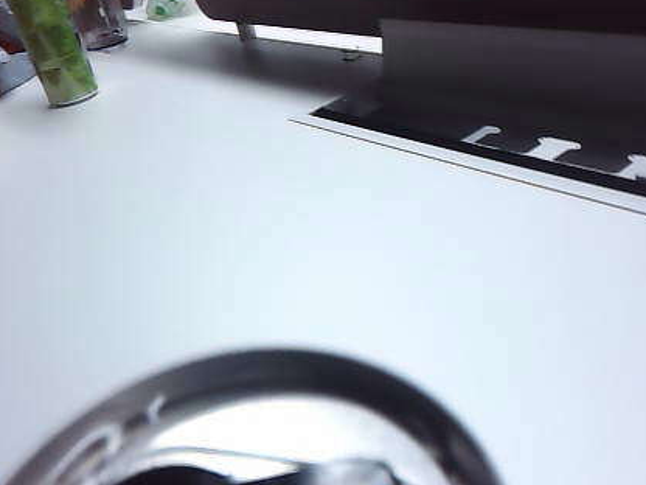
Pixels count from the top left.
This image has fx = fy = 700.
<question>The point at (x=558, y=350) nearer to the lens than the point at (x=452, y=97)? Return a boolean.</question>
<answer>True</answer>
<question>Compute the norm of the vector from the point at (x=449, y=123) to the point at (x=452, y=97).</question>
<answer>0.052 m.</answer>
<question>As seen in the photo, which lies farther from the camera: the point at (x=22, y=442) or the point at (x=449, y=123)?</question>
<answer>The point at (x=449, y=123).</answer>
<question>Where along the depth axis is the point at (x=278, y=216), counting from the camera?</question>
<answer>0.455 m.</answer>
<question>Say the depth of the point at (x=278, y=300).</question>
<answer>0.371 m.</answer>
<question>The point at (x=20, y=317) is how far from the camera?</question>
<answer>0.412 m.</answer>
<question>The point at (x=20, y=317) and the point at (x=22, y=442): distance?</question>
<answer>0.113 m.</answer>
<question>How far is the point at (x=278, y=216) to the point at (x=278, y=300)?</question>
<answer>0.097 m.</answer>
